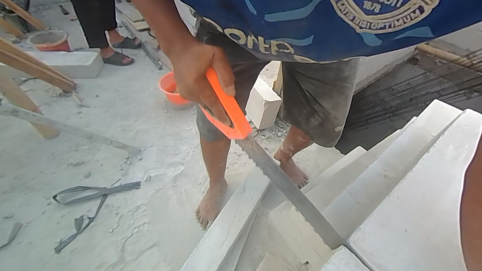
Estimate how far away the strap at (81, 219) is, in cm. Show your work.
Opposite edges: (54, 250), (140, 181)
Real span ≈ 49.3 cm
Apparent span = sqrt((140 - 54)^2 + (250 - 181)^2) = 110 px
Focal length ≈ 200 px
Depth = focal length * real span / apparent span = 200 * 49.3 / 110 = 89.6 cm
